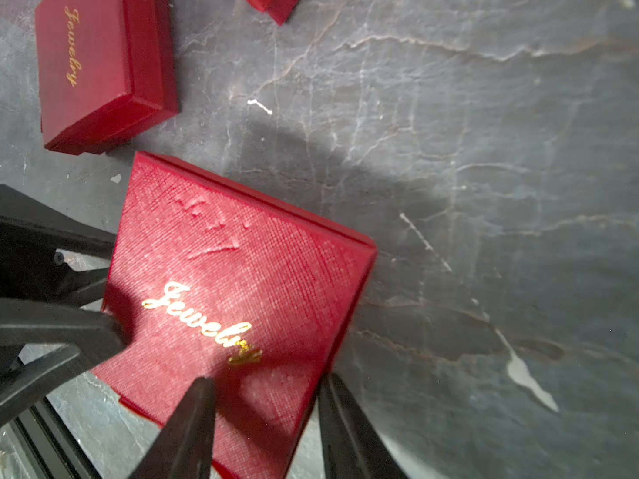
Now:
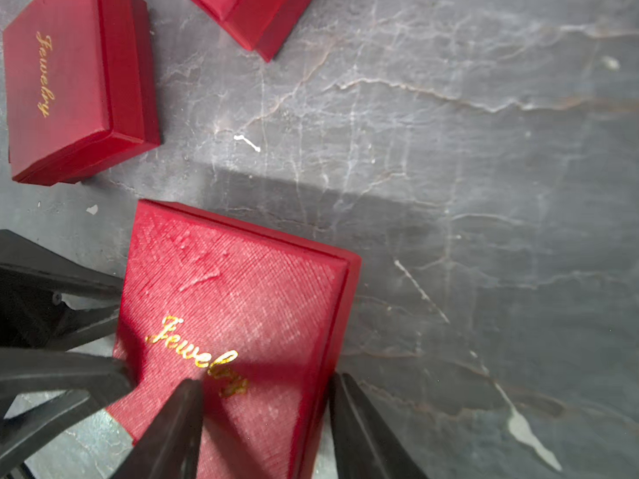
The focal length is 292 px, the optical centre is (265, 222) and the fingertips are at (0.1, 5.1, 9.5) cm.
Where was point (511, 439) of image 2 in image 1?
[509, 382]
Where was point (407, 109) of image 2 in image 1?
[415, 63]
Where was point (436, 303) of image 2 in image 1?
[439, 253]
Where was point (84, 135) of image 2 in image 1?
[108, 100]
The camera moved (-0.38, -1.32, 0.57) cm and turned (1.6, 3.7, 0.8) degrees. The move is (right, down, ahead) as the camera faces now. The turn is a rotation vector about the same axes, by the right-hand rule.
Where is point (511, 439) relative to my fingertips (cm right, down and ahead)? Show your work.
In image 1: (509, 382)
Lens distortion: small
With the camera's turn undone = (509, 382) rotated by (-1.6, -3.7, -0.8) degrees = (484, 381)
Disparity in y = 381 - 439 = -58 px
Pixels from centre = 381 - 222 = 159 px
Depth = (focal length × move down - pixels from centre × move ahead) / disparity = (292 × (-1.32) - 159 × 0.57) / (-58) = (-385.44 - 90.63) / (-58) = -476.07 / (-58) = 8.2 cm
Right of the camera ≈ 7.0 cm
Down from the camera ≈ 5.7 cm
From the fingertips = (right, down, depth) - fingertips = (7.0, 5.7, 8.2) - (0.1, 5.1, 9.5) = (6.9, 0.6, -1.3) cm
Would the fingertips close on that exact spot? no
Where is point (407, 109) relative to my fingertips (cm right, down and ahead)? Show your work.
In image 1: (415, 63)
Lens distortion: small, but non-square pixels can throw off triangulation
Estimated depth ≈ 10.3 cm
Right of the camera ≈ 5.0 cm
Down from the camera ≈ -3.7 cm
From the fingertips = (right, down, depth) - fingertips = (5.0, -3.7, 10.3) - (0.1, 5.1, 9.5) = (4.9, -8.8, 0.8) cm
Would the fingertips close on that exact spot? no
